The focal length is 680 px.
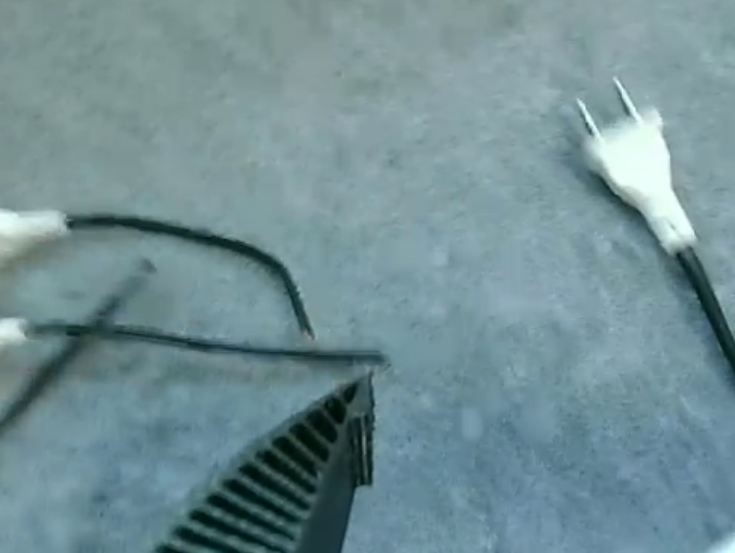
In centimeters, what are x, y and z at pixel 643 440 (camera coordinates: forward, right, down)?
(19.8, 8.2, 4.8)

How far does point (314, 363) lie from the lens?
24.4 cm

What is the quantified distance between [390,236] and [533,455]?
98mm

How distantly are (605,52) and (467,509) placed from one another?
0.619ft

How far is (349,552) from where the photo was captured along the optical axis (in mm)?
209

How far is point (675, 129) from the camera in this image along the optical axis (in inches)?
9.74

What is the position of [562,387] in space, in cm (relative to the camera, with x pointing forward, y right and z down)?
(21.3, 6.2, 3.5)

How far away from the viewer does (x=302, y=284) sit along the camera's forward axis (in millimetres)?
260

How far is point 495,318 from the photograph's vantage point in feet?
0.760

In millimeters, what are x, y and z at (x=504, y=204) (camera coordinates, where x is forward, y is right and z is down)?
(253, 51, -27)

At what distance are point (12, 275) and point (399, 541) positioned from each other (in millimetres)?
197

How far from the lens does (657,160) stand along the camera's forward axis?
0.785ft

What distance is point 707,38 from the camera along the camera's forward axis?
26.4 cm

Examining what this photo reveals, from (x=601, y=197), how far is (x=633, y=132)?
1.12 inches

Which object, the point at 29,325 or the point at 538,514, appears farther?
the point at 29,325

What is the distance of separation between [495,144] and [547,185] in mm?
29

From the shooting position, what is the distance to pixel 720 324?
0.204m

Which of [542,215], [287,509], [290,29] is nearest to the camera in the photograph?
[287,509]

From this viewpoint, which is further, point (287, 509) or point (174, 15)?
point (174, 15)

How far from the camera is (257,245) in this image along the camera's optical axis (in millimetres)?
275

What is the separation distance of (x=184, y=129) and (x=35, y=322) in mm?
103

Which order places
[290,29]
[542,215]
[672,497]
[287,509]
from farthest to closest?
[290,29] > [542,215] > [672,497] > [287,509]
